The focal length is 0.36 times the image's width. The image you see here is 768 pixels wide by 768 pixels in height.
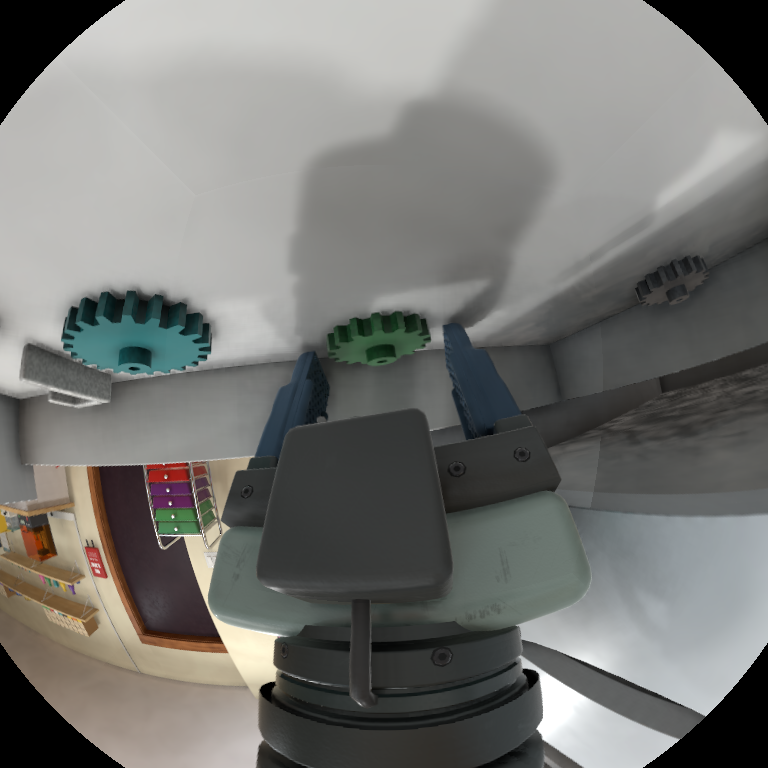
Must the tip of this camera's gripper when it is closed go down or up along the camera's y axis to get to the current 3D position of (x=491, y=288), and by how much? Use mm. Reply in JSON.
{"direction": "up", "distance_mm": 27}

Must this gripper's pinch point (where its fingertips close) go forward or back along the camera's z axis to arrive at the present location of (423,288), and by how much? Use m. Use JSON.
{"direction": "back", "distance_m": 0.051}

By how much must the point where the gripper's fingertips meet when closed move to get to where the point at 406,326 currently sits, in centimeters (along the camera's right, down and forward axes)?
(1.2, -1.2, -2.7)

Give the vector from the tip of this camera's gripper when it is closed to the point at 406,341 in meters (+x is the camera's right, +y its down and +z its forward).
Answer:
(0.012, -0.007, -0.015)

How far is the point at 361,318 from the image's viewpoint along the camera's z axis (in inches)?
4.98

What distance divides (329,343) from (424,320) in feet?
0.162

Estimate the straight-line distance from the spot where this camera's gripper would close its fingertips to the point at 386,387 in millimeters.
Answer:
31

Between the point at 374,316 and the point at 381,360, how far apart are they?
0.033 m

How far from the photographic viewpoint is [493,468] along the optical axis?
6.4 centimetres

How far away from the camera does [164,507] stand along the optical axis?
104.1cm

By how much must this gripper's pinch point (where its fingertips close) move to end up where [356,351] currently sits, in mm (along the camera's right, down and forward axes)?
(-14, -2, -12)

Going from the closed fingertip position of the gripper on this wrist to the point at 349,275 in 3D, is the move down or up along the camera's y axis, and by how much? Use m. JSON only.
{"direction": "up", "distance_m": 0.022}

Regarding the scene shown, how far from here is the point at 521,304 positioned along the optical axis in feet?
0.439

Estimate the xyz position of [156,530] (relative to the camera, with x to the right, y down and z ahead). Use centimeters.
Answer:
(-122.6, 78.9, 100.0)

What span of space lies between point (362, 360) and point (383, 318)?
0.143ft

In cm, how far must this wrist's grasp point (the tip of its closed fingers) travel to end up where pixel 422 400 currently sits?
4.9

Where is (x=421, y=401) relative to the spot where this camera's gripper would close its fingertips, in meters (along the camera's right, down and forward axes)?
(0.026, 0.027, 0.031)

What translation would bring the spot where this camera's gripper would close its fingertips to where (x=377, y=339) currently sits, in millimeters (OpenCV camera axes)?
(-2, -6, -25)

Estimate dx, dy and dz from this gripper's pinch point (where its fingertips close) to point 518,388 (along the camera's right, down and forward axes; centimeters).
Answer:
(11.4, 1.9, 5.8)

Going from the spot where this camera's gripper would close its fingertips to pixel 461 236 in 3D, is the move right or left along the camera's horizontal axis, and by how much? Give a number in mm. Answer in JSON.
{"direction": "right", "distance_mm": 24}
